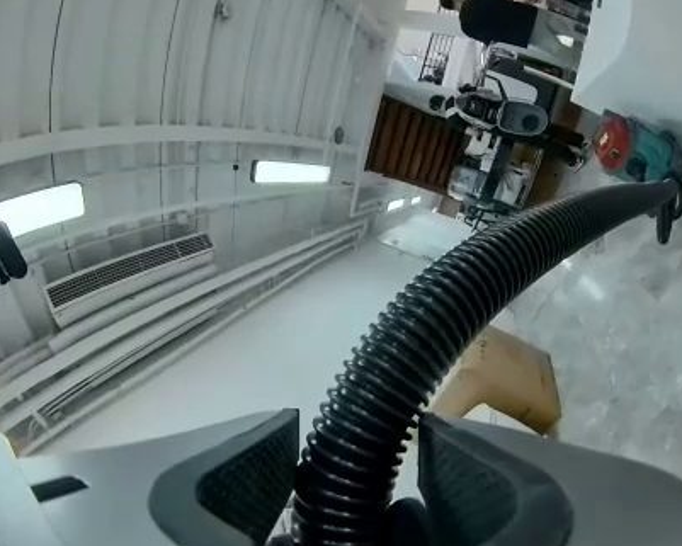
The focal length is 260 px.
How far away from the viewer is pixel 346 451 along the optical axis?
9.1 cm

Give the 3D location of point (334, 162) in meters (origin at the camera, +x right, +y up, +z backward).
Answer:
(-0.106, 1.587, -3.555)

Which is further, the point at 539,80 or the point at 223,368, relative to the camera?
the point at 539,80

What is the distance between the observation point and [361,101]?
10.839 ft

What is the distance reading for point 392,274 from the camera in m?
4.011

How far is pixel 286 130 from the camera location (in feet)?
8.242

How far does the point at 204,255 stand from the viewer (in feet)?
6.549

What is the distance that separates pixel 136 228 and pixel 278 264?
4.916ft

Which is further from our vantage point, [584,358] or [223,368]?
[223,368]

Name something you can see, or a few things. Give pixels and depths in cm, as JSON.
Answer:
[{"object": "hose", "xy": [376, 419], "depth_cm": 9.4}]

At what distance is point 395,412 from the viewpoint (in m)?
0.095

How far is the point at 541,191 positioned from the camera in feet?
8.357

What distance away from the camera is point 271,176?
213.9 centimetres

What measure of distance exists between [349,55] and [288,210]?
214.6 cm

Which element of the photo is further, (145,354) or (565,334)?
(145,354)

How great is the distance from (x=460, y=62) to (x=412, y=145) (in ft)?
16.539

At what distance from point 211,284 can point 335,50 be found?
115.25 inches

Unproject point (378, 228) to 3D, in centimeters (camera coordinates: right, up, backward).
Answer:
(83.5, 99.8, -570.6)
